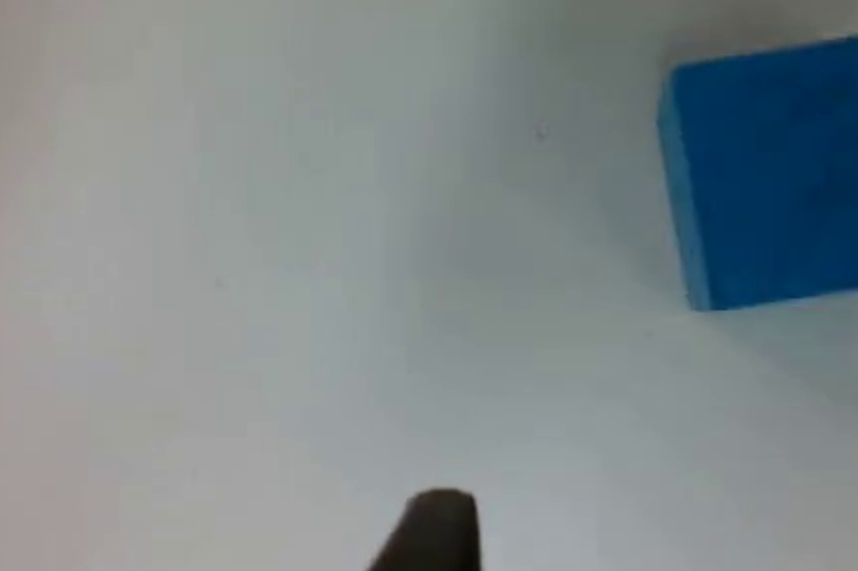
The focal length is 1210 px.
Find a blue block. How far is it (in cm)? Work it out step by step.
Position in the image: (805, 160)
Edge pixels: (788, 50), (827, 292)
Apparent size = √((827 − 788)² + (292 − 50)²) = 245 px
Physical size ≈ 4.8 cm
Distance from the camera = focal length × physical size / apparent size = 1210 × 4.8 / 245 = 23.7 cm
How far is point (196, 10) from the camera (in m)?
0.293
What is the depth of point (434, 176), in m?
0.288
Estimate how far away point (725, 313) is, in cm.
28.3
